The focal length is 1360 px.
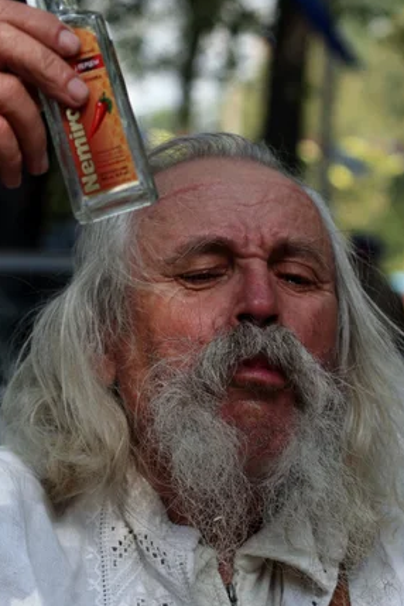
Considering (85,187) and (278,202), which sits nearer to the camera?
(85,187)

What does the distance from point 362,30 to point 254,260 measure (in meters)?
13.5

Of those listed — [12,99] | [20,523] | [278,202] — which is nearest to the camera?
[12,99]

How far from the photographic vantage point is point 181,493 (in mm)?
2588

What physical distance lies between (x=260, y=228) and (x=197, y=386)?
1.26ft

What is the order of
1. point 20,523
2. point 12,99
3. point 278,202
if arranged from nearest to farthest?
point 12,99 < point 20,523 < point 278,202

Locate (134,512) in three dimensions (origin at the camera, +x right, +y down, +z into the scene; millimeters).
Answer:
(-127, 394, 2582)

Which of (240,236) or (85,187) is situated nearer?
(85,187)

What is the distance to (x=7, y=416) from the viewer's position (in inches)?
112

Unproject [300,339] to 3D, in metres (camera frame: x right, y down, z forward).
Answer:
(0.19, 0.07, 2.67)

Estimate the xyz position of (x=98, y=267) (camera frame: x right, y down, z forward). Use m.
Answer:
(-0.22, -0.07, 2.89)

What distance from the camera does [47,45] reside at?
1.86 meters

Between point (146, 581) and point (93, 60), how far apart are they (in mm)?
1001

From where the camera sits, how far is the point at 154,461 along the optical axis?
104 inches

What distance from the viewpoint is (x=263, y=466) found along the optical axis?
8.52ft

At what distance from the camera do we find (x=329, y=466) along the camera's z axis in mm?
2678

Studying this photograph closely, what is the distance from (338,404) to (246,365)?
0.29m

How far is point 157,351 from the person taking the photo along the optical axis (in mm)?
2680

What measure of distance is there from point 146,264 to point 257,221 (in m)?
0.24

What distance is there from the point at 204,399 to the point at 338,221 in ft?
2.53

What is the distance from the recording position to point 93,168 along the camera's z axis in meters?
2.04

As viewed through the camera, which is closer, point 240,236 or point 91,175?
point 91,175

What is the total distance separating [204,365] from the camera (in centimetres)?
257
